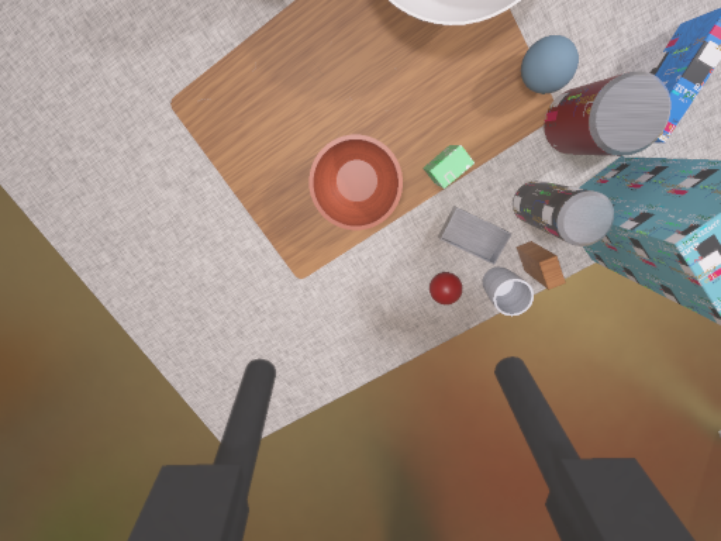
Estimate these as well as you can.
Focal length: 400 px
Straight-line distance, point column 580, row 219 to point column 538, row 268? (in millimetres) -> 97
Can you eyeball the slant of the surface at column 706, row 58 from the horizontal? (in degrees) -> 0
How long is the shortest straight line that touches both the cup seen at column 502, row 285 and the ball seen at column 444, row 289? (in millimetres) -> 29
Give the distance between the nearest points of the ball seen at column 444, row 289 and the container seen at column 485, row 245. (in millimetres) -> 32
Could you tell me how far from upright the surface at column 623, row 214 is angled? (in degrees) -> 0
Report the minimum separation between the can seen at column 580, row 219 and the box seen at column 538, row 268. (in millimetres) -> 24
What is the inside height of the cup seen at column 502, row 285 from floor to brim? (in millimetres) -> 55
